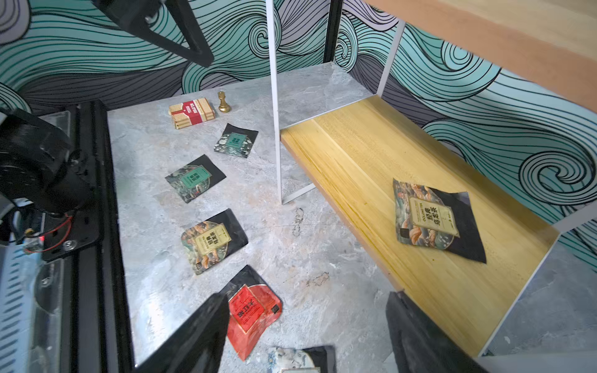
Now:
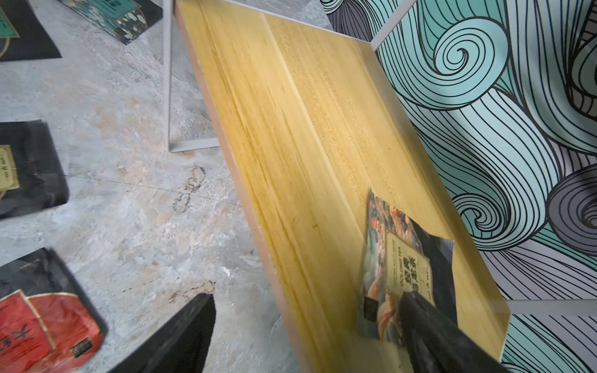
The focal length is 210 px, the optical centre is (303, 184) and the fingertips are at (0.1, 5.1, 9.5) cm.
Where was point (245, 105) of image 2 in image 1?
[319, 164]
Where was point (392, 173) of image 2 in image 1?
[410, 165]
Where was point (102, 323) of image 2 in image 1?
[279, 298]
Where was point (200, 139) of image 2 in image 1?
[294, 192]
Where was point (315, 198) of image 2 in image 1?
[362, 191]
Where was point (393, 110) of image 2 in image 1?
[404, 126]
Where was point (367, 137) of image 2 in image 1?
[386, 152]
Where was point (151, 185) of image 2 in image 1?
[279, 225]
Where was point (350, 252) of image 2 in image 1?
[388, 211]
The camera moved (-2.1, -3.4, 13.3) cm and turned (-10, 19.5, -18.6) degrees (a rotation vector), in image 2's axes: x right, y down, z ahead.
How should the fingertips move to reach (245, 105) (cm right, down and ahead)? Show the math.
In image 1: (319, 164)
Lens distortion: small, but non-square pixels can throw off triangulation
Depth ≈ 11.7 cm
Right of the camera ≈ -3.3 cm
Down from the camera ≈ -4.1 cm
From the fingertips = (right, down, depth) − fingertips = (-3.3, -4.1, 11.7) − (0.1, 5.1, 9.5) = (-3.4, -9.2, 2.2) cm
Between the fingers? no
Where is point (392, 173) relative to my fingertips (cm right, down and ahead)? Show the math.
In image 1: (410, 165)
Lens distortion: small
Without the rotation = (410, 165) rotated by (10, -19.5, 18.6) degrees = (339, 153)
Shift in x = 339 − 392 = -53 px
Pixels from centre = 339 − 303 = 36 px
Depth = (focal length × move right − pixels from centre × move ahead) / shift = (210 × (-2.1) − 36 × 13.3) / (-53) = (-441 − 478.8) / (-53) = -919.8 / (-53) = 17.4 cm
Right of the camera = (x − centre x) × depth / focal length = (392 − 303) × 17.4 / 210 = 7.4 cm
Down from the camera = (y − centre y) × depth / focal length = (173 − 184) × 17.4 / 210 = -0.9 cm
From the fingertips = (right, down, depth) − fingertips = (7.4, -0.9, 17.4) − (0.1, 5.1, 9.5) = (7.3, -6.0, 7.9) cm
Between the fingers? no
